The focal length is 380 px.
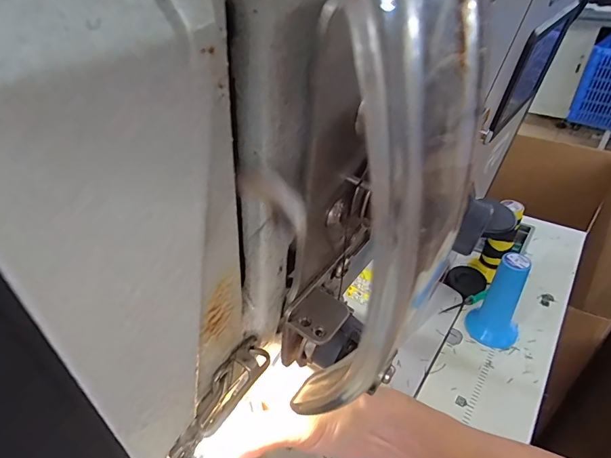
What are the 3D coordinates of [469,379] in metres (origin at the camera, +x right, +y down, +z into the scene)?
(0.192, 0.176, 0.453)

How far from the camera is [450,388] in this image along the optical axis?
446 millimetres

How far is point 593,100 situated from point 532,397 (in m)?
2.459

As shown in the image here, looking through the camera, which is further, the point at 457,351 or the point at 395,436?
the point at 457,351

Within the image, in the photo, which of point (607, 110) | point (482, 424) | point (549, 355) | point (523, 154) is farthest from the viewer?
point (607, 110)

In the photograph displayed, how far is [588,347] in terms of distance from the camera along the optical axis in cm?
67.9

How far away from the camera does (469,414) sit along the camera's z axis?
0.423 metres

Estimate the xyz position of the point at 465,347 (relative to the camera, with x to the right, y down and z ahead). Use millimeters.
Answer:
(200, 149, 485)

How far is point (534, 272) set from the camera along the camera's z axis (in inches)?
22.55

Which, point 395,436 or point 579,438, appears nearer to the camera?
point 395,436

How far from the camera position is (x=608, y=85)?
2.123m

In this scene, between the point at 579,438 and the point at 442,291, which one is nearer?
the point at 442,291

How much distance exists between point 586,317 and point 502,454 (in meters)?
0.504

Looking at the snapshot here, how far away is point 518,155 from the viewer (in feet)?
3.818

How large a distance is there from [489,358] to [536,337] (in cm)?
7.4

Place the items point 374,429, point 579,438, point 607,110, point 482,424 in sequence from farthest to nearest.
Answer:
point 607,110 → point 579,438 → point 482,424 → point 374,429

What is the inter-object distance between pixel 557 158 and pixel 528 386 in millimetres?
927

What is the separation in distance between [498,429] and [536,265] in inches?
10.94

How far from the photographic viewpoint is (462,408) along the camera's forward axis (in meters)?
0.428

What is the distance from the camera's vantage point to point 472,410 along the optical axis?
425mm

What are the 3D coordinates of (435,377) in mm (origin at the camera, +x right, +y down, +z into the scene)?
(155, 176, 456)

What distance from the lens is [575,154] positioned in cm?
110.8

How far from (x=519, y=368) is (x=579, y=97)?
7.977 feet
